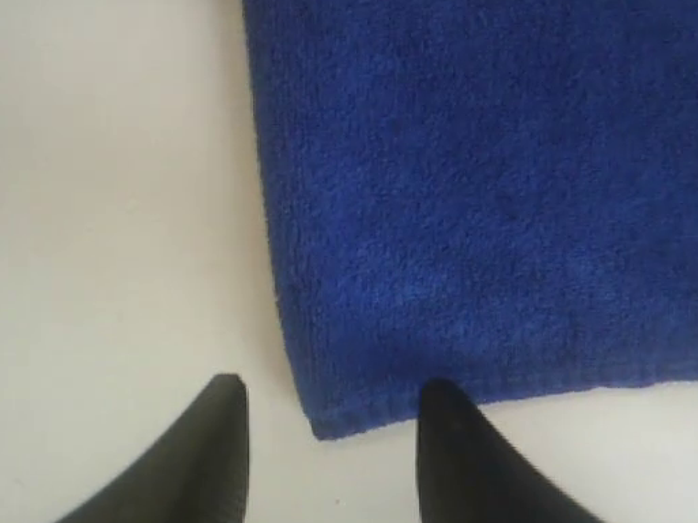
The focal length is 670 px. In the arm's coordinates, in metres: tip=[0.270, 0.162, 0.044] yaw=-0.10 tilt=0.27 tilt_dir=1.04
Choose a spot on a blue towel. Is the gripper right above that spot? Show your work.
Blue towel: pixel (514, 143)
Spot straight below the gripper: (315, 383)
Offset right in the picture ≈ 0.046 m
Offset up in the picture ≈ 0.053 m
Picture right, in the arm's axes = (cos(yaw), sin(yaw)) = (cos(-0.10), sin(-0.10)) = (0.995, -0.100)
Picture up, in the arm's axes = (-sin(yaw), cos(yaw)) = (0.100, 0.995)
Move = offset right * picture right + offset up * picture up = 0.046 * (0.995, -0.100) + 0.053 * (0.100, 0.995) = (0.051, 0.048) m
Goal = tip + move = (0.270, 0.162) + (0.051, 0.048) = (0.321, 0.210) m
Distance to move = sqrt(0.051^2 + 0.048^2) = 0.070 m
Lined up (within 0.02 m)? 0.070 >= 0.02, so no
